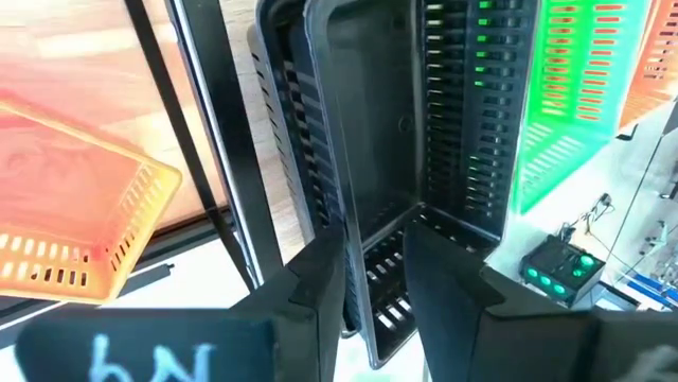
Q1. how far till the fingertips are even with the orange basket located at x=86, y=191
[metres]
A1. The orange basket located at x=86, y=191 is 0.149 metres ahead.

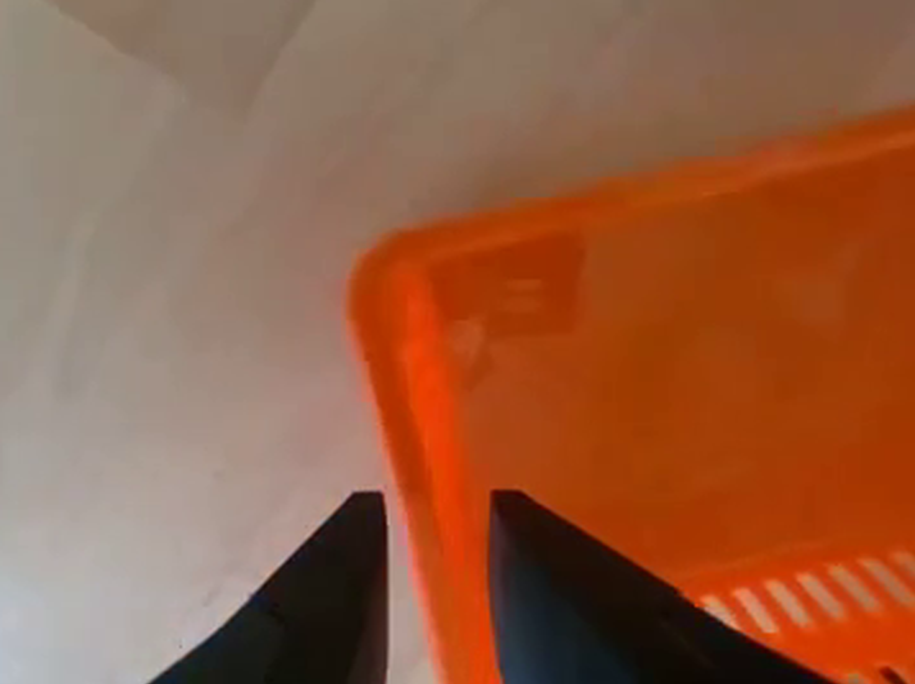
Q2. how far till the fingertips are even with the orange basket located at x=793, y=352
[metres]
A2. The orange basket located at x=793, y=352 is 0.068 metres ahead.

